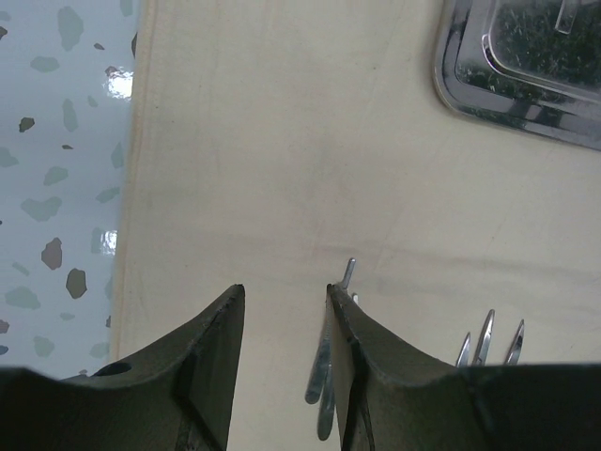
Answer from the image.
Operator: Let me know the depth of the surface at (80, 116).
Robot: The range from the camera to the surface at (80, 116) is 21.0 centimetres.
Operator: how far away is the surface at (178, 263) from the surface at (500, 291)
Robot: The distance of the surface at (500, 291) from the surface at (178, 263) is about 24.6 centimetres.
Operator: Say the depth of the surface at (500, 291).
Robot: From the viewpoint of this photo, the surface at (500, 291) is 29.2 centimetres away.
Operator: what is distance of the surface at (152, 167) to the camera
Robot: In this image, the depth of the surface at (152, 167) is roughly 22.3 centimetres.
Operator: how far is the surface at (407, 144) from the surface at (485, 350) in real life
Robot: Measured in 3D, the distance from the surface at (485, 350) to the surface at (407, 144) is 18.7 centimetres.
